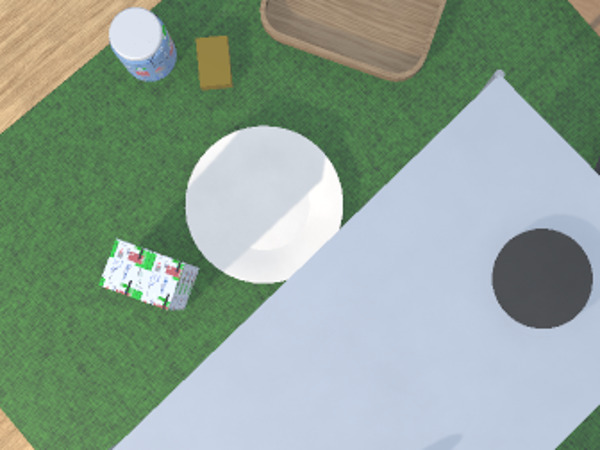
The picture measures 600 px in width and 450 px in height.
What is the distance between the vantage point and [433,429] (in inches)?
37.75

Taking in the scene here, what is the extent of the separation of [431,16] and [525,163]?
28.06 inches

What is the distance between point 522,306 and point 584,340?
62 mm

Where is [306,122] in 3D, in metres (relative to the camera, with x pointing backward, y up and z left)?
(-1.636, 0.150, -0.009)

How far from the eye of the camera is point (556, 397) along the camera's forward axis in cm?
95.9

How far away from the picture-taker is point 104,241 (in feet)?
5.338

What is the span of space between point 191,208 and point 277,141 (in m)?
0.156

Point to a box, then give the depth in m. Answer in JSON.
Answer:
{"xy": [149, 275], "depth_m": 1.446}

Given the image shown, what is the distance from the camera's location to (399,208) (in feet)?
3.193

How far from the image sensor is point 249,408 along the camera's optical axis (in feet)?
3.157

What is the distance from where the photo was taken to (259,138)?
1.619 m

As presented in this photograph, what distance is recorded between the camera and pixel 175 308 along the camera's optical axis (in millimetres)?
1516

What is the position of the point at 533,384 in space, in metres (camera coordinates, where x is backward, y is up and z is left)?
(-0.960, -0.138, -0.201)

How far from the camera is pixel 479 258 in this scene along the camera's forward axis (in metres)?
0.969
